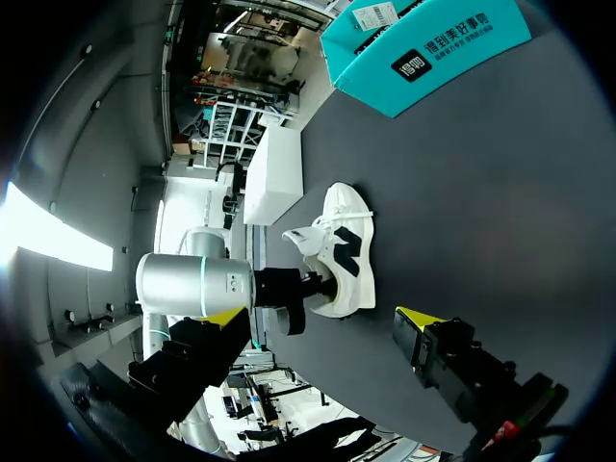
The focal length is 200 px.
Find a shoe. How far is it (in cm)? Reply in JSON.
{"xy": [334, 245], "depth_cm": 37.8}
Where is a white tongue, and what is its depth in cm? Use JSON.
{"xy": [309, 238], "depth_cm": 37.8}
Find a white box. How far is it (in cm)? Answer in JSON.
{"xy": [274, 182], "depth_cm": 64.2}
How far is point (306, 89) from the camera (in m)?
2.736
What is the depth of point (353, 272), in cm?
37.5
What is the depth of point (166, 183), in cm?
387.3
